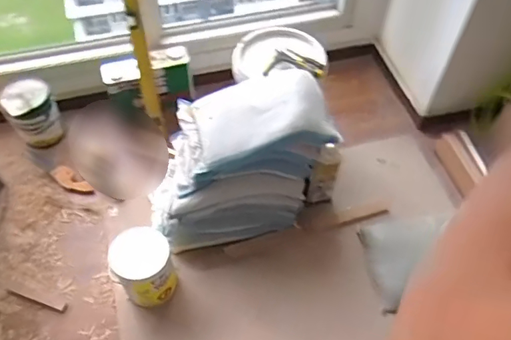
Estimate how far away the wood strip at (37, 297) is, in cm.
148.6
